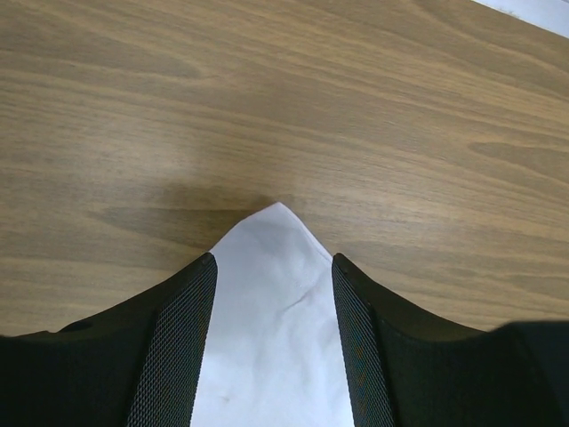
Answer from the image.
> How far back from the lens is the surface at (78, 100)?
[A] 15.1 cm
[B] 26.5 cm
A
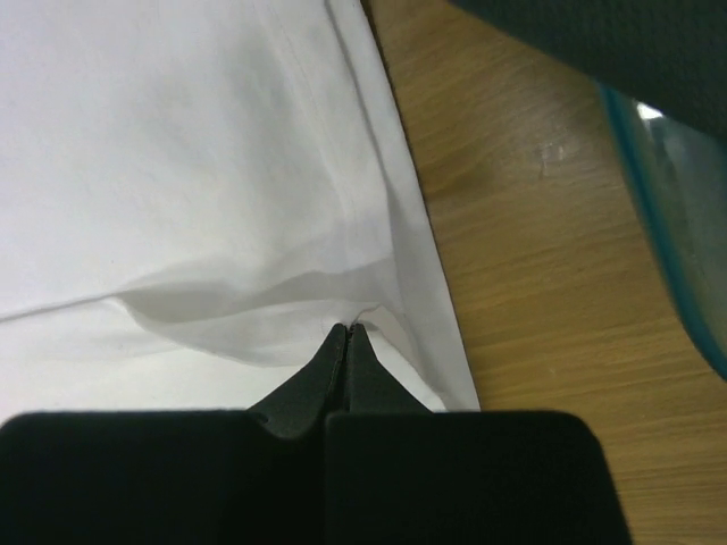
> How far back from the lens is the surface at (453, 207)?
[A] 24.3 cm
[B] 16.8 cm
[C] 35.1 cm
B
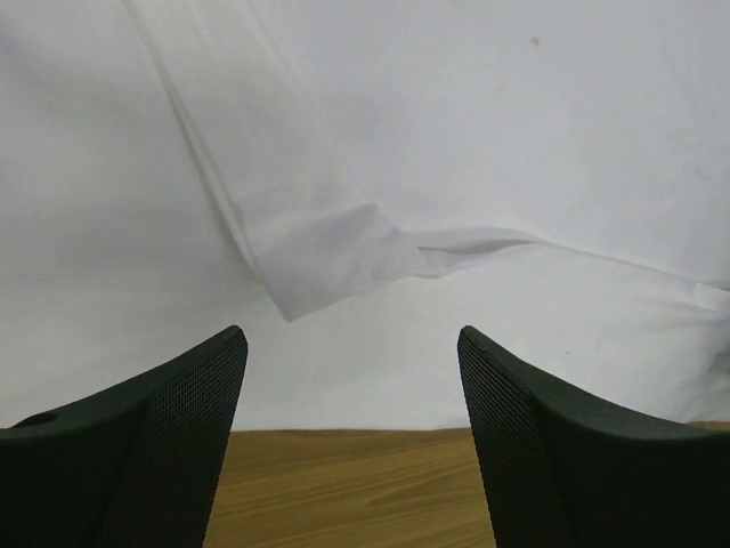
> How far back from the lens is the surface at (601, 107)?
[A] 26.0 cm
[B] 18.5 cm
A
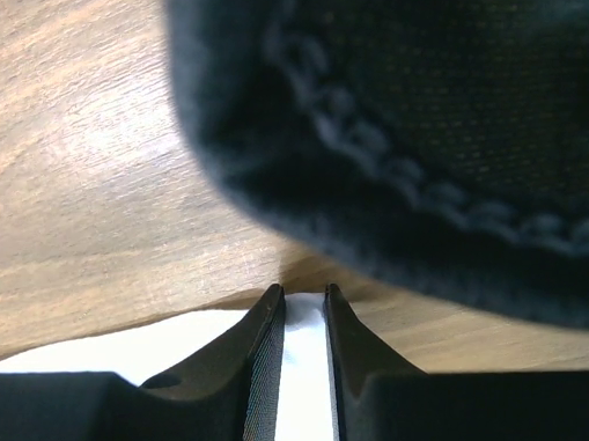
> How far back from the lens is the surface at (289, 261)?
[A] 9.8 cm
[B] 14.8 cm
B
